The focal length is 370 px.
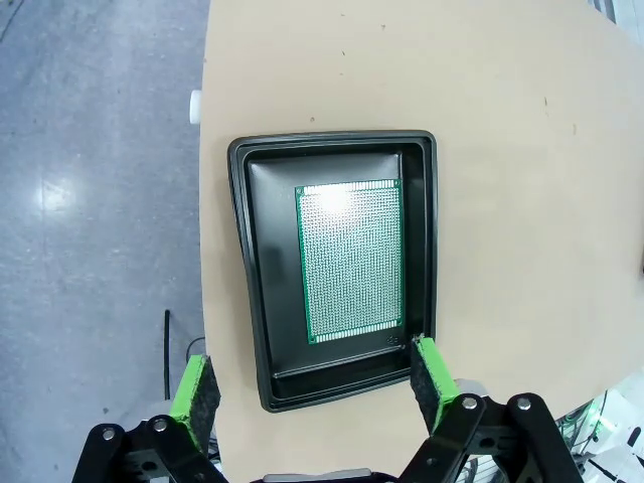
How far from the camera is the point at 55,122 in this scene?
2.838 ft

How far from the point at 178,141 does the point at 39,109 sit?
0.50 meters

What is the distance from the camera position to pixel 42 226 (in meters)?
0.92

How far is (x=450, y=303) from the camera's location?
0.31 meters

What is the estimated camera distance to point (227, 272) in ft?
0.81

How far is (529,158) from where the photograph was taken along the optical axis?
304mm

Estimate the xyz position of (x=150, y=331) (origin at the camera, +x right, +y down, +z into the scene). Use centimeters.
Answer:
(-56.3, 28.2, 108.9)

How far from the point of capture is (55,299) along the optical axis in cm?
97.1

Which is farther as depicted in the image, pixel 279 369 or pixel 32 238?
pixel 32 238

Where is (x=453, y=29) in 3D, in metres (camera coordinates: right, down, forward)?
(0.113, -0.184, 0.256)

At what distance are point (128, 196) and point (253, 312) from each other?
0.95 metres

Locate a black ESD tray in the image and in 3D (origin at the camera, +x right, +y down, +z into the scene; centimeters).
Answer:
[250,253], at (-4.4, 0.4, 22.0)

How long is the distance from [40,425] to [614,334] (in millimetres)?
1797

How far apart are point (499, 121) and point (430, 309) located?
0.18m

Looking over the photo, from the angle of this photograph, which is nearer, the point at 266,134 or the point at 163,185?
the point at 266,134

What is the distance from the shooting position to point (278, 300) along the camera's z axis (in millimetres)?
258

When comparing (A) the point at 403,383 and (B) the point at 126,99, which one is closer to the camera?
(A) the point at 403,383

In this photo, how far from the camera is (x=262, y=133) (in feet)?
0.77
